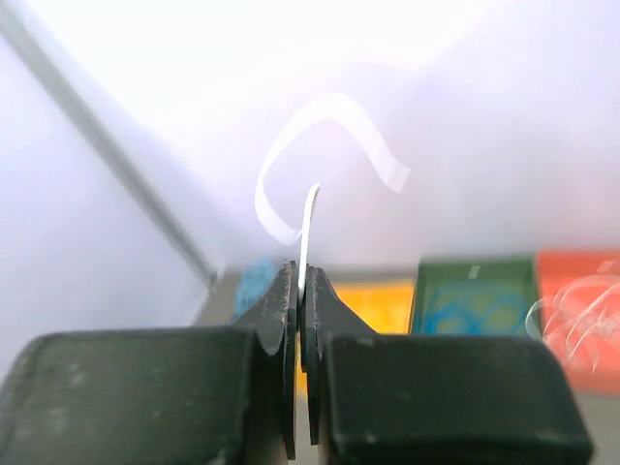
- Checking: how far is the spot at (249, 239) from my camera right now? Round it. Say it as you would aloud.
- Eighty-seven centimetres.
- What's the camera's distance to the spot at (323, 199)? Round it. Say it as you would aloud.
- Seventy-one centimetres.
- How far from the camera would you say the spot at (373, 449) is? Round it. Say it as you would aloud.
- Three centimetres.
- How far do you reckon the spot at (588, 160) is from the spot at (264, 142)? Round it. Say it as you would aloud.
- Forty-eight centimetres.
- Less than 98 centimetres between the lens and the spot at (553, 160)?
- Yes.
